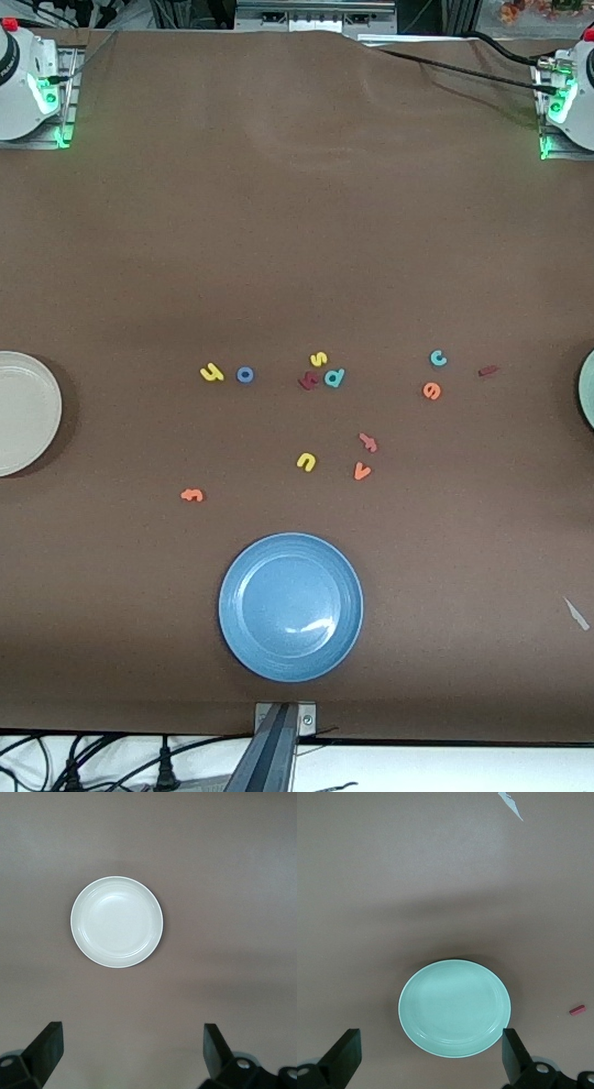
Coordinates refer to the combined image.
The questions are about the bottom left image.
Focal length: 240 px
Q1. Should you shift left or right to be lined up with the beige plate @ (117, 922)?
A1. Left.

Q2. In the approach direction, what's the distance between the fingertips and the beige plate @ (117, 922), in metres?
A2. 0.381 m.

